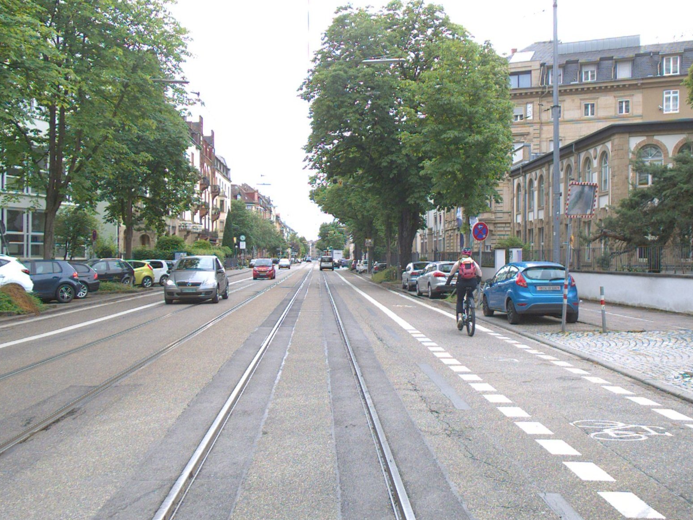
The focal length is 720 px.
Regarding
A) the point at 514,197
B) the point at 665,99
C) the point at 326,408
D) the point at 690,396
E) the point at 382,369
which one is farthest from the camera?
the point at 665,99

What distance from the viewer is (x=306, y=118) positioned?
4751 cm

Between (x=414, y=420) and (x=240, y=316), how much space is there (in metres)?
12.4

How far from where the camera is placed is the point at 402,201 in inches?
1689

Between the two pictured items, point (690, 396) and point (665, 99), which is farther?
point (665, 99)

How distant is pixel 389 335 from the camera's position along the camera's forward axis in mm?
14254

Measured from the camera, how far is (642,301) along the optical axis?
2072 centimetres

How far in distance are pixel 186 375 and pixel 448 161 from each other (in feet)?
57.5

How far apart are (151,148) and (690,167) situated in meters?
27.0

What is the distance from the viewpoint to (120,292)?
105 feet

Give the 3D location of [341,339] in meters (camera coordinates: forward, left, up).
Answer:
(13.67, 0.09, -1.44)

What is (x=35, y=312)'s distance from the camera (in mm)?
20531

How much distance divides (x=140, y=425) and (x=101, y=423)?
39 centimetres

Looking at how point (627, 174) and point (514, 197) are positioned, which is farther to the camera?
point (514, 197)

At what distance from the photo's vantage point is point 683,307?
18364 millimetres

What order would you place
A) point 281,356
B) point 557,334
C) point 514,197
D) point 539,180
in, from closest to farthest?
point 281,356
point 557,334
point 539,180
point 514,197

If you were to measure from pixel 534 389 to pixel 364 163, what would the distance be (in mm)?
37979

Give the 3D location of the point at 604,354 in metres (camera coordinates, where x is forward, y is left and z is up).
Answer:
(12.05, -4.36, -1.52)

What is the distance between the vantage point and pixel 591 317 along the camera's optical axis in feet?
59.0

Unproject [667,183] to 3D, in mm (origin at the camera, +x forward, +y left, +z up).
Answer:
(30472, -13763, 3109)

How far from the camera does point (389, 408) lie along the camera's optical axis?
7.49 metres

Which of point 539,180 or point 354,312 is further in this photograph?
point 539,180

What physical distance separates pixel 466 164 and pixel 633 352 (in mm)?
13942
